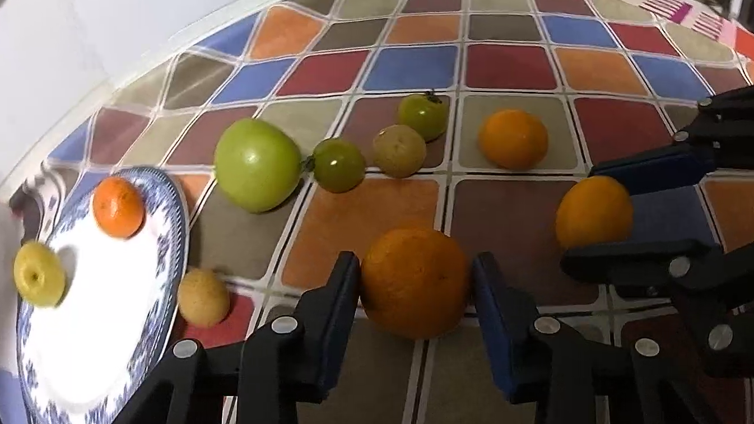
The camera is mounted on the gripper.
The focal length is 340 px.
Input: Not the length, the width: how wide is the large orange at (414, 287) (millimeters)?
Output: 36 mm.
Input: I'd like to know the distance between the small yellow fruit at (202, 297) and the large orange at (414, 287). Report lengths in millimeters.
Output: 97 mm.
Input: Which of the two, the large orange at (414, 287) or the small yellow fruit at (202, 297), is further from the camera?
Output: The small yellow fruit.
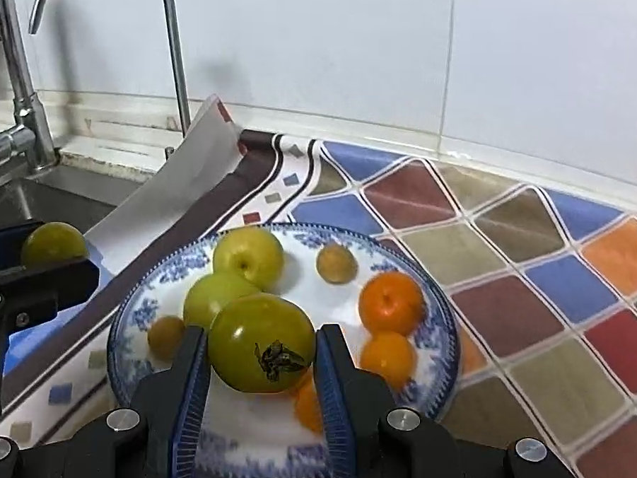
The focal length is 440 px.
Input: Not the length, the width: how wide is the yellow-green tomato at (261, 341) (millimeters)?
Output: 28 mm.
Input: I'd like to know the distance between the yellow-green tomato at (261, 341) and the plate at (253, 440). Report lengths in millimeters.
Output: 128 mm.
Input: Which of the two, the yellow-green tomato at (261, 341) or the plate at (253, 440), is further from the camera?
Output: The plate.
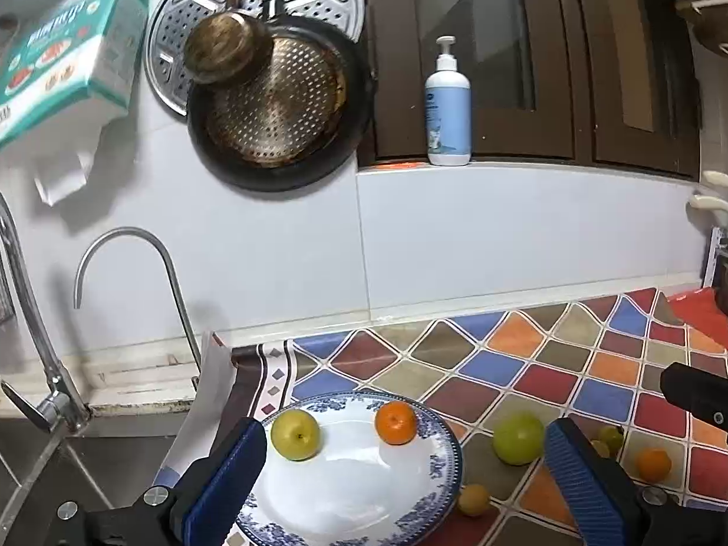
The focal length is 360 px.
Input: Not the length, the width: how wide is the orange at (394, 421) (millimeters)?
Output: 39 mm.
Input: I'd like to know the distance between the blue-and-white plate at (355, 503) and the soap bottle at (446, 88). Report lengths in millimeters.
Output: 478 mm.
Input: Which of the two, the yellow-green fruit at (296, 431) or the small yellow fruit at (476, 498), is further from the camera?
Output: The yellow-green fruit.
